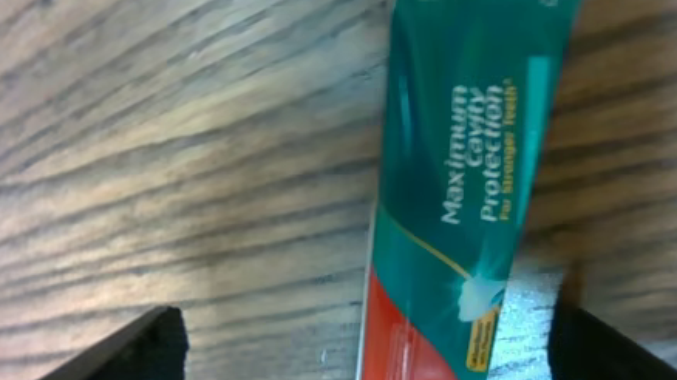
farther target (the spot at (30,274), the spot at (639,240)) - The spot at (30,274)
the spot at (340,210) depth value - 98 millimeters
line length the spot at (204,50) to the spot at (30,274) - 75 millimeters
